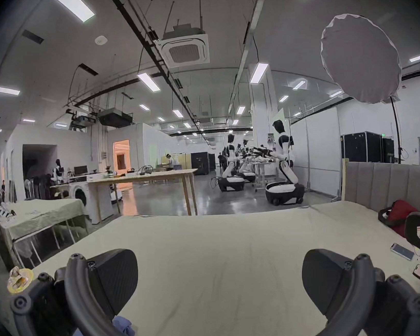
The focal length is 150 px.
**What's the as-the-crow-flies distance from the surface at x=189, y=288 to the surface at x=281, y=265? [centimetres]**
About 33.8 centimetres apart.

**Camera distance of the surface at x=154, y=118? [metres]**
8.890 metres.

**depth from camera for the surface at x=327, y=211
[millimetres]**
It's 799 millimetres away.

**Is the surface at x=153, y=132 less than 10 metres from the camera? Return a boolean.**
True

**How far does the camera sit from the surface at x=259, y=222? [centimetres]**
Somewhere near 83.9 centimetres.

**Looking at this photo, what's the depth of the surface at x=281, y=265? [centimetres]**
It's 40.9 centimetres away.

